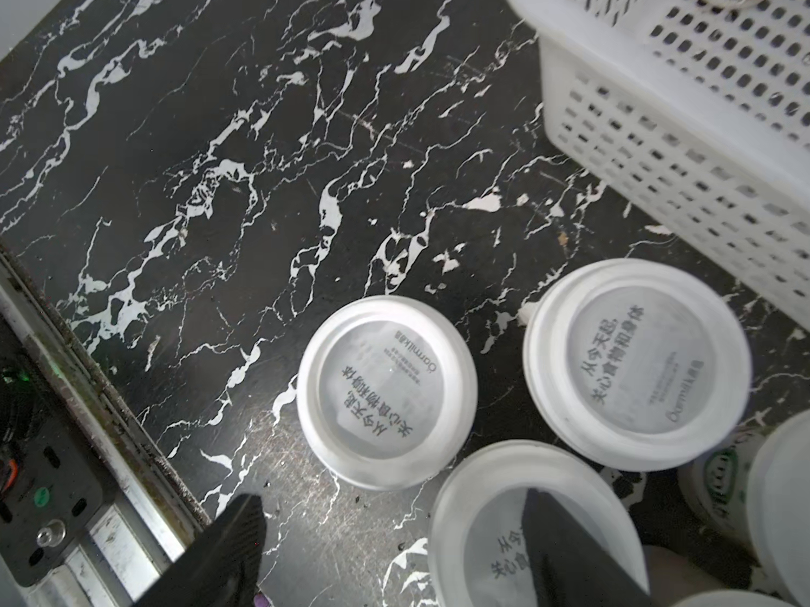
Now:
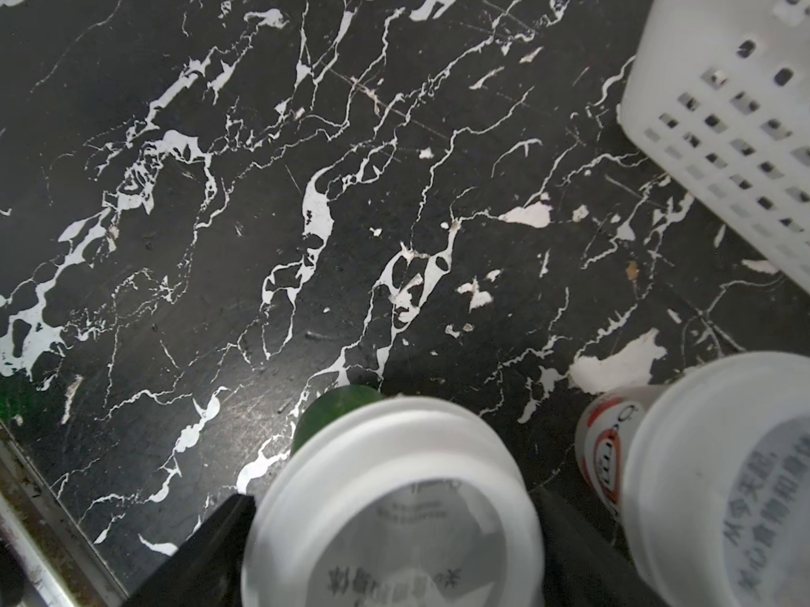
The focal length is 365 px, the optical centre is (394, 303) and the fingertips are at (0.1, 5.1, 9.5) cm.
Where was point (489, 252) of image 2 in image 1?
[455, 231]
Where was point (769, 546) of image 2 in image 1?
[613, 375]
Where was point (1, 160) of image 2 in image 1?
[105, 188]
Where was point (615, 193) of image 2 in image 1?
[548, 184]
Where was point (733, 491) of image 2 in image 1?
[589, 343]
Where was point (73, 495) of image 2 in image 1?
[153, 423]
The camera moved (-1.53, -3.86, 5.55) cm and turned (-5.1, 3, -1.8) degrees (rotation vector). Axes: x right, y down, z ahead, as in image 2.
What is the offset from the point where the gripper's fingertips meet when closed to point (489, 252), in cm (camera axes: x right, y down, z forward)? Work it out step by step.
In image 1: (455, 231)
Lens distortion: small
With the camera's turn undone = (455, 231) rotated by (5.1, -3, 1.8) degrees = (439, 199)
Disparity in y = 199 - 252 = -53 px
Pixels from centre = 199 - 303 = -104 px
Depth = (focal length · move down - pixels from centre · move ahead) / disparity = (365 · (-3.86) - (-104) · 5.55) / (-53) = (-1408.9 - (-577.2)) / (-53) = -831.7 / (-53) = 15.7 cm
Right of the camera ≈ 4.1 cm
Down from the camera ≈ -2.0 cm
Offset = (right, down, depth) - fingertips = (4.1, -2.0, 15.7) - (0.1, 5.1, 9.5) = (4.0, -7.1, 6.2) cm
Would the fingertips close on that exact spot? no
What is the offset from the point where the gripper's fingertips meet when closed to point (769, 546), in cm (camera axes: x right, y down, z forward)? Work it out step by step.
In image 1: (613, 375)
Lens distortion: small
With the camera's turn undone = (613, 375) rotated by (5.1, -3, 1.8) degrees = (583, 346)
Disparity in y = 346 - 546 = -200 px
Pixels from centre = 346 - 303 = 43 px
Depth = (focal length · move down - pixels from centre · move ahead) / disparity = (365 · (-3.86) - 43 · 5.55) / (-200) = (-1408.9 - 238.65) / (-200) = -1647.55 / (-200) = 8.2 cm
Right of the camera ≈ 8.4 cm
Down from the camera ≈ 5.1 cm
Offset = (right, down, depth) - fingertips = (8.4, 5.1, 8.2) - (0.1, 5.1, 9.5) = (8.3, 0.0, -1.3) cm
Would the fingertips close on that exact spot? no
